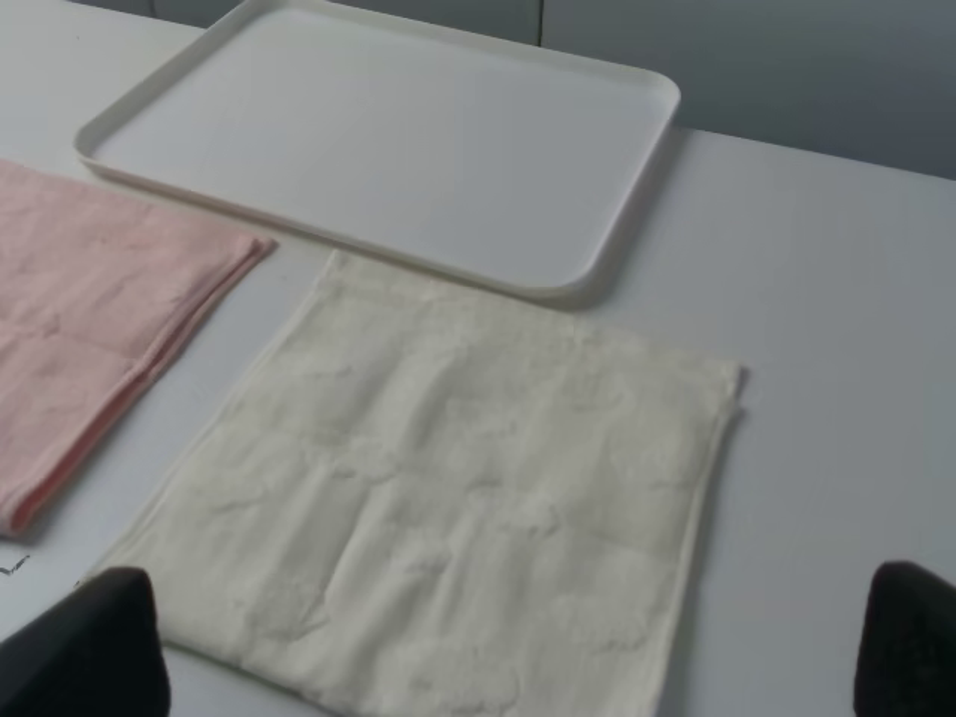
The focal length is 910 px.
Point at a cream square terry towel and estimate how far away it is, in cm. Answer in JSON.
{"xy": [448, 492], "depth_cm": 43.5}
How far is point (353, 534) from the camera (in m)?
0.42
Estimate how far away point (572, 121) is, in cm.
62.9
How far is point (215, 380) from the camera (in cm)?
47.8
